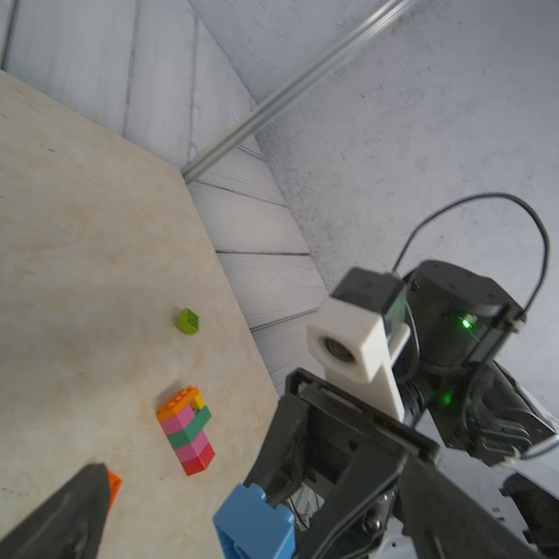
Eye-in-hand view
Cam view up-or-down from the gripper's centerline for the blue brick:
down
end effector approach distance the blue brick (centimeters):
1.5
